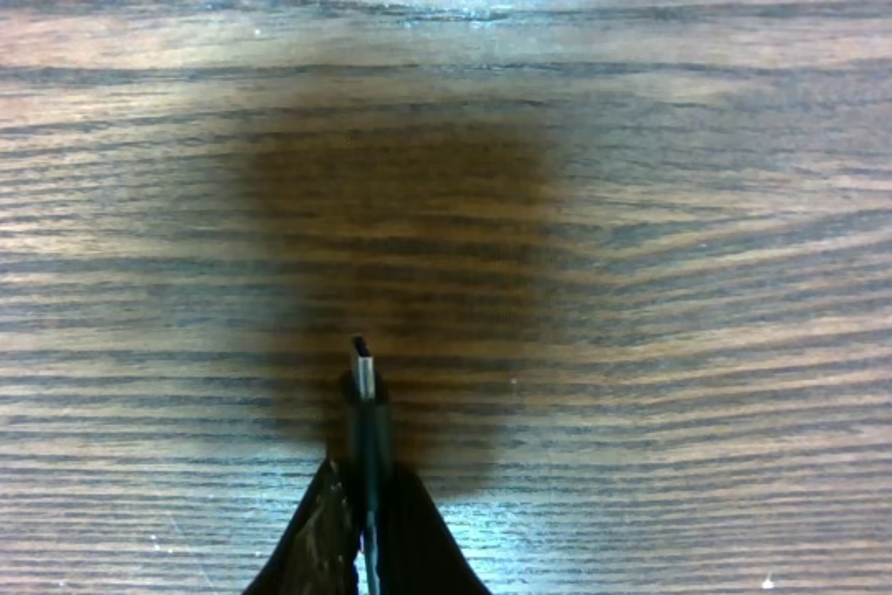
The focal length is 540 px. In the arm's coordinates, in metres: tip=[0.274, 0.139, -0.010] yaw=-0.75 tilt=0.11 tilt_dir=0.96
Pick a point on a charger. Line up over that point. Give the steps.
Charger: at (367, 435)
Spot straight below the gripper: (382, 478)
Gap right in the image ≈ -0.002 m
Gap up in the image ≈ 0.013 m
Image right, in the arm's axes = (cos(yaw), sin(yaw)) = (cos(-0.75), sin(-0.75)) = (0.732, -0.682)
Image up, in the arm's axes = (-sin(yaw), cos(yaw)) = (0.682, 0.732)
Move = gap right * image right + gap up * image up = -0.002 * (0.732, -0.682) + 0.013 * (0.682, 0.732) = (0.007, 0.011) m
Goal = tip + move = (0.274, 0.139) + (0.007, 0.011) = (0.281, 0.150) m
Distance to move = sqrt(0.007^2 + 0.011^2) = 0.013 m
Lined up already (within 0.02 m)? 0.013 < 0.02, so yes
